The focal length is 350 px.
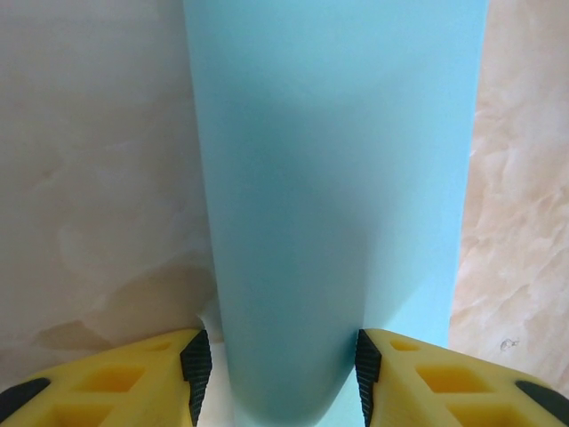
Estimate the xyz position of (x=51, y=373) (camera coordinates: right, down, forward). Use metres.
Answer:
(-0.043, 0.030, 0.066)

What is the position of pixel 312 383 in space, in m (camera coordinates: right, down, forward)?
(0.010, 0.048, 0.101)

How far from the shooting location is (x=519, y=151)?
0.123m

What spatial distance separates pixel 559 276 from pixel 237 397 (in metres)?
0.158

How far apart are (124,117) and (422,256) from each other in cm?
9.4

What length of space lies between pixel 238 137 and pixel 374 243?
4.9 cm

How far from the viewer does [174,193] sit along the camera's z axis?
78 millimetres

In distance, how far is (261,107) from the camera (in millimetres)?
75

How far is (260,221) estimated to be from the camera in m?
0.083

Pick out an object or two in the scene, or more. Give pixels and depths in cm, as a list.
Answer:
- paper (338, 178): 8.8 cm

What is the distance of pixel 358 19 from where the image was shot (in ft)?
0.257

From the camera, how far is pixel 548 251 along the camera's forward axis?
0.152m

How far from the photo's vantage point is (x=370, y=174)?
0.092 metres

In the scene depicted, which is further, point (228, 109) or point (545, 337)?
point (545, 337)

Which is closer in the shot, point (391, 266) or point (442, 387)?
point (442, 387)

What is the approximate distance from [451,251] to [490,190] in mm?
26

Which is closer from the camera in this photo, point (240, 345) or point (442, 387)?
point (442, 387)

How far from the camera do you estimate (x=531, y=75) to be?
11.4cm
